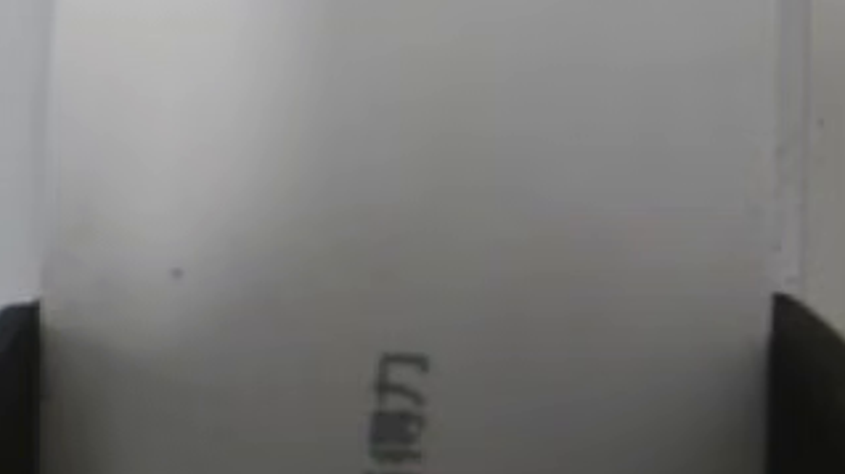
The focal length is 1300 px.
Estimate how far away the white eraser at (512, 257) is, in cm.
10.5
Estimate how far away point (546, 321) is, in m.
0.104
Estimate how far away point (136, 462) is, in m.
0.103
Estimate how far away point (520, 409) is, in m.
0.103
